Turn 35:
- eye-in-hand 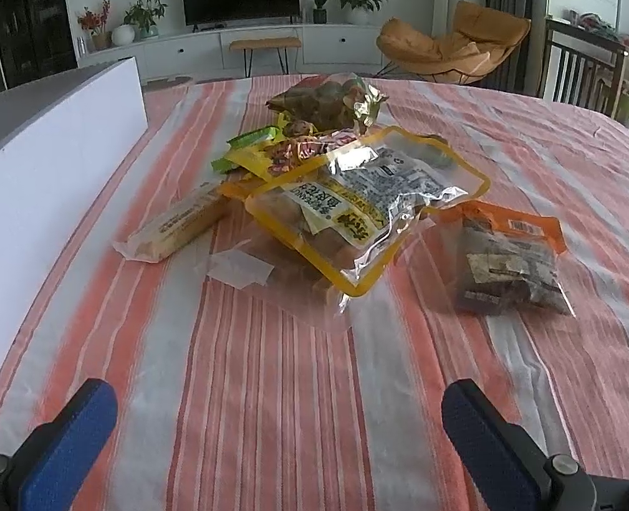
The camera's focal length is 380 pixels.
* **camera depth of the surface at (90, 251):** 25.3 cm
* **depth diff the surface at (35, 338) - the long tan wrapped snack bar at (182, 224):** -6.6 cm
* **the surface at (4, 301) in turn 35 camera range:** 17.7 cm
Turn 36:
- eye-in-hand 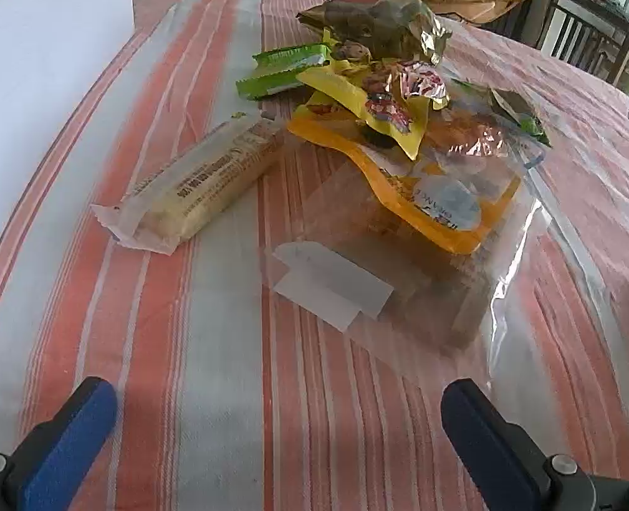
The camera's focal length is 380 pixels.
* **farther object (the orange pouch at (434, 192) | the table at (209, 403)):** The orange pouch
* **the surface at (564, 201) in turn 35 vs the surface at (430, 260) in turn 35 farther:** The surface at (564, 201) in turn 35
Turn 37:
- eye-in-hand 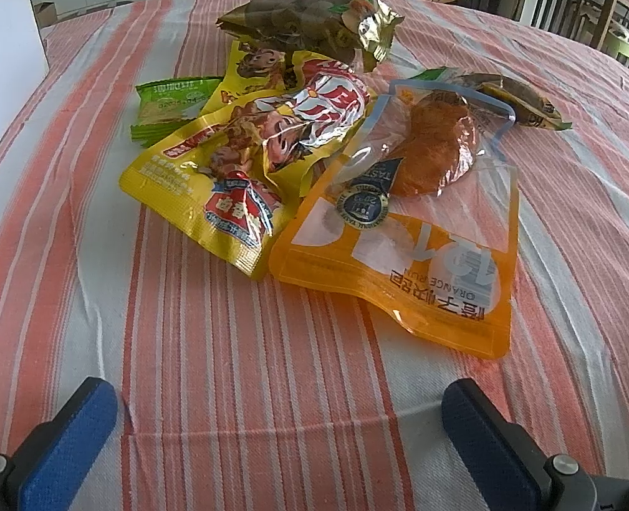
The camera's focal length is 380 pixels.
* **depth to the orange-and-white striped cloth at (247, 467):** 9.7 cm
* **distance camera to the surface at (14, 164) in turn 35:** 18.5 cm
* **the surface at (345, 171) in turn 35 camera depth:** 23.4 cm
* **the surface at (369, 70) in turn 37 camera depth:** 24.4 cm
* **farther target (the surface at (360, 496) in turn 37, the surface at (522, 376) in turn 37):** The surface at (522, 376) in turn 37
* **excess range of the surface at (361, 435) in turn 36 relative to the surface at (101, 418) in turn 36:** 2.2 cm
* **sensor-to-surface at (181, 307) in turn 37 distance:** 12.8 cm
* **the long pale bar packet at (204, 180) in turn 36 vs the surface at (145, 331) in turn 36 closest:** The surface at (145, 331) in turn 36
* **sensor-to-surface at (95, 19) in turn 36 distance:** 20.6 cm
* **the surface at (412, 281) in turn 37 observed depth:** 13.6 cm
